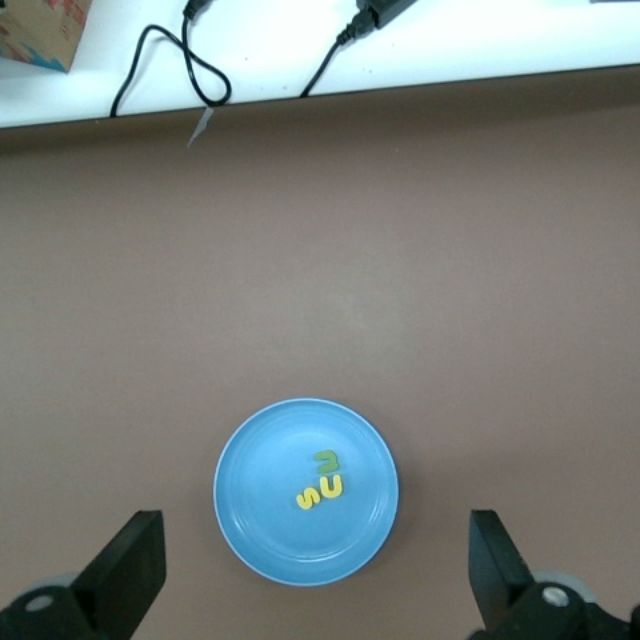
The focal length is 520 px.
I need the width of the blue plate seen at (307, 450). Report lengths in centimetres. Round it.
20 cm
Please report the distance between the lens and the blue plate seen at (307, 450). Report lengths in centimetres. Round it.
58 cm
